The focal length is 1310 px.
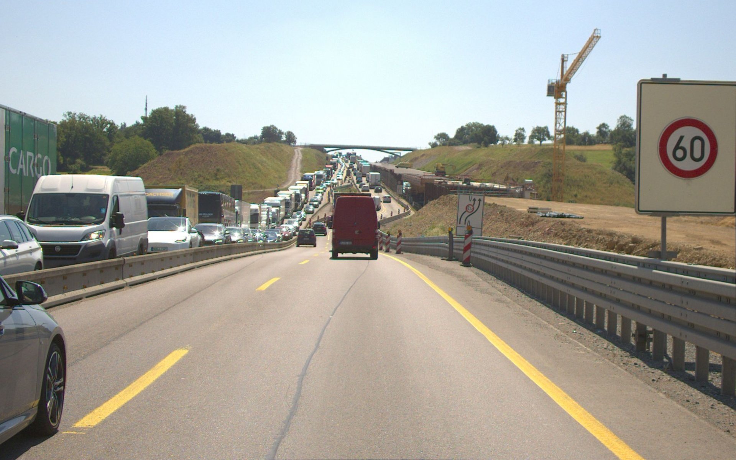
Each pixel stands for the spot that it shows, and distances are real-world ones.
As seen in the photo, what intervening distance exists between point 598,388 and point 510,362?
1.99 m

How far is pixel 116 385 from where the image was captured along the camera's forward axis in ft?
38.3

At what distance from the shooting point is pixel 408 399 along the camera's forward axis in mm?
11113

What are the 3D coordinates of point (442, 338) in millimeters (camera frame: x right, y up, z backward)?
(990, -1434, -16773)

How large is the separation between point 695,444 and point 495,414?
1.75m

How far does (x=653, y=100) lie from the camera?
15.7 metres

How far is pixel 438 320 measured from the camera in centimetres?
1961

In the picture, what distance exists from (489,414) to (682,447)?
1.82 m

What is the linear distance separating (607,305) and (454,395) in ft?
24.0

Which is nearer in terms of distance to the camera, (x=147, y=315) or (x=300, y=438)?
(x=300, y=438)

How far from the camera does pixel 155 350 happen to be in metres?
14.6

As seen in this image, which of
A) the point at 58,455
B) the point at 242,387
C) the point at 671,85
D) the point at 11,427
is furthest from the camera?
the point at 671,85

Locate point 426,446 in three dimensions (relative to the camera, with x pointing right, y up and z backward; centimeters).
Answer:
(41, -147, -883)

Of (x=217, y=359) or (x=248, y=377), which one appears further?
(x=217, y=359)

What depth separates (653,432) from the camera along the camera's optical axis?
9599mm

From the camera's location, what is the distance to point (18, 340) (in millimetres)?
7793

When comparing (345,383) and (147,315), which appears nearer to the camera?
(345,383)

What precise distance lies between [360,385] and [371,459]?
3.57 metres

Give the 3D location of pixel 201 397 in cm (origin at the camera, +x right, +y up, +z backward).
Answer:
(-137, -143, -1094)

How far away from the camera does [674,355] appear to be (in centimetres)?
1479

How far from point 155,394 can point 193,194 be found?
5950 centimetres

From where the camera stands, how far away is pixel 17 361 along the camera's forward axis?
300 inches

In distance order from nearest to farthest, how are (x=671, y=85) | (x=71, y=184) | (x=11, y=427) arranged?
(x=11, y=427)
(x=671, y=85)
(x=71, y=184)
